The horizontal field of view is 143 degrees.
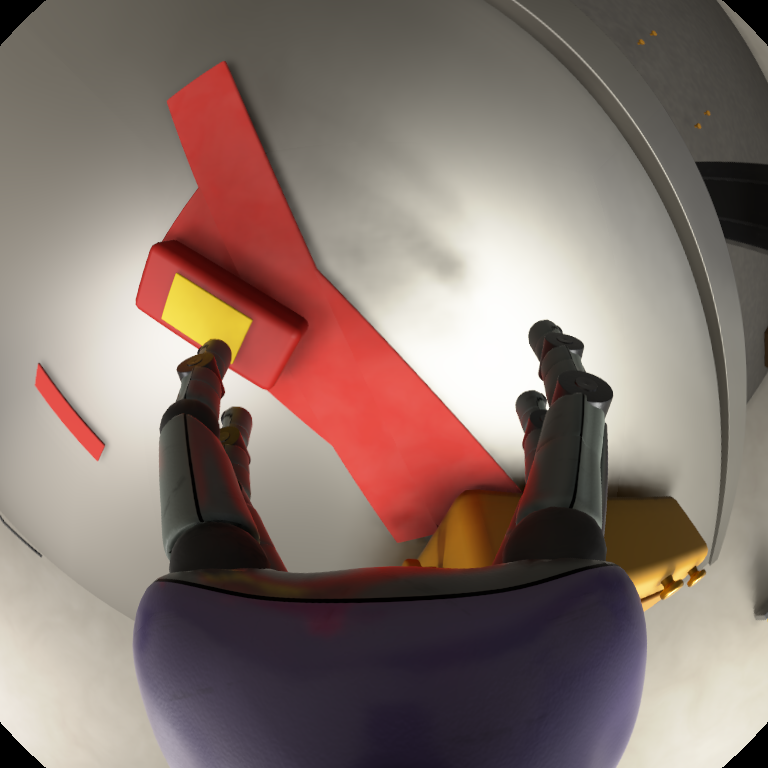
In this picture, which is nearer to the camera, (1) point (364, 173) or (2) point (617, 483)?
(1) point (364, 173)

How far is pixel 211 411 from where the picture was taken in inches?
3.18

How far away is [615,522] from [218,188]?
45.3cm

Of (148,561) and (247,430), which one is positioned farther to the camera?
(148,561)

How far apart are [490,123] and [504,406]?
0.204 meters

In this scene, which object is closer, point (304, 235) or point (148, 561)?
point (304, 235)

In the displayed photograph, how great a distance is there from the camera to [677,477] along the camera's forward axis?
29.7 centimetres

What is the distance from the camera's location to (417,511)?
0.278 metres

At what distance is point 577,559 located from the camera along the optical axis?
0.033 metres

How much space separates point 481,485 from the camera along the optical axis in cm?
26.2

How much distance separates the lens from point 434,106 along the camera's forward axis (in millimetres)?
130

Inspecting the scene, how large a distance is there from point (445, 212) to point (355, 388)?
0.131m

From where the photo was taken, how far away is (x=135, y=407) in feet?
0.753

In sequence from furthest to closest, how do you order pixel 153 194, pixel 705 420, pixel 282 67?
pixel 705 420
pixel 153 194
pixel 282 67

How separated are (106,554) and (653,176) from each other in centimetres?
105.1

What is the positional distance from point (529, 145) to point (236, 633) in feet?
0.783

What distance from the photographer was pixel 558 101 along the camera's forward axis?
0.390 feet

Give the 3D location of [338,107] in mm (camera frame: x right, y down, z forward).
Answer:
(-27, -165, 130)

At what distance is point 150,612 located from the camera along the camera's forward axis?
25 mm

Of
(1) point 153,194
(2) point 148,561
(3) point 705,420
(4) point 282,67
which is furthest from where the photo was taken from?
(2) point 148,561

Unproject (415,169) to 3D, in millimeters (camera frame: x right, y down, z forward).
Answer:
(19, -127, 151)

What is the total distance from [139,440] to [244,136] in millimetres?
296

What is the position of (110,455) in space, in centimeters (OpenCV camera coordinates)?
(-33.2, 8.7, 26.3)
